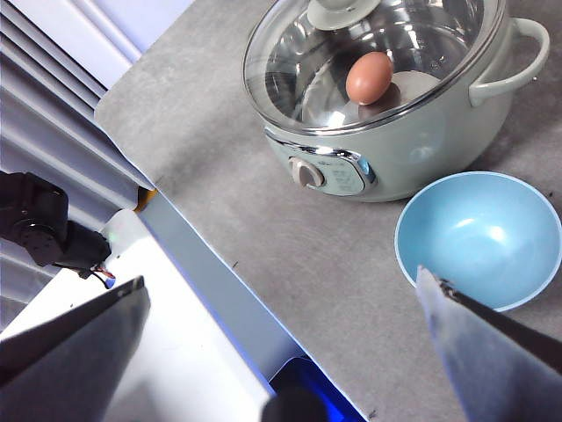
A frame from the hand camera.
Query: How far away from the viewer does the egg at (369, 78) sit?
Result: 39.6 cm
Query: How far away from the viewer does the spot at (420, 374) sit?
Result: 33.4 cm
Query: How far away from the viewer does the spot at (140, 29) sit?
Result: 134.4 cm
Query: How far away from the viewer does the spot at (277, 254) sit?
Result: 45.0 cm
